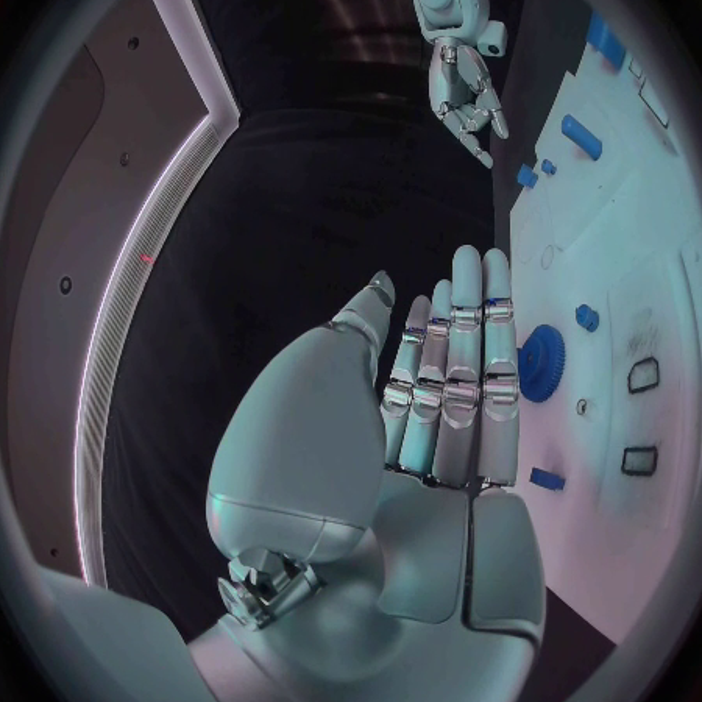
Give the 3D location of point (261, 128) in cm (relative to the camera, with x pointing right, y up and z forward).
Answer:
(-56.5, 109.7, 96.3)

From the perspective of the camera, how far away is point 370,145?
766 millimetres

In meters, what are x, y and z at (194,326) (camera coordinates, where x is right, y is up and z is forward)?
(-0.652, 0.078, 0.740)

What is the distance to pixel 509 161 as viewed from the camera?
31.0 cm

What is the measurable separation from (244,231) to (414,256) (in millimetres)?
702

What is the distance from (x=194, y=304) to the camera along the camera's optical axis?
0.76 metres

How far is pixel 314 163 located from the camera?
0.80 m

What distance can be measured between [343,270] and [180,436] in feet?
2.65

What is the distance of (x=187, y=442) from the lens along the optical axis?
0.64 m

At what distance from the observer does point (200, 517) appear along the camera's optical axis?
0.56 m

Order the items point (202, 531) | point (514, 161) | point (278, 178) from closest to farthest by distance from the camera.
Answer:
point (514, 161) → point (202, 531) → point (278, 178)

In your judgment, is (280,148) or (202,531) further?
(280,148)

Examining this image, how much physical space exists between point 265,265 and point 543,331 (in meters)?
0.81

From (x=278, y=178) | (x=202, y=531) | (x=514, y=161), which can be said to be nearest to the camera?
(x=514, y=161)

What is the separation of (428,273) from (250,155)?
1.10m

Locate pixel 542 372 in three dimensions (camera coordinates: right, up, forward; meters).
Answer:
(0.170, -0.016, 0.141)

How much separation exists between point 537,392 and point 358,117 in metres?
1.19

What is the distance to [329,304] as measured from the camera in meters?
0.66

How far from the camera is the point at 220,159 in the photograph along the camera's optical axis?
98.4 centimetres

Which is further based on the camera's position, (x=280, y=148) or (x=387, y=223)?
(x=280, y=148)

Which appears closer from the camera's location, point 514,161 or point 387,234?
point 514,161

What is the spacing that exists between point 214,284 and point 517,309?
0.97 m

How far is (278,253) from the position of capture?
732 millimetres
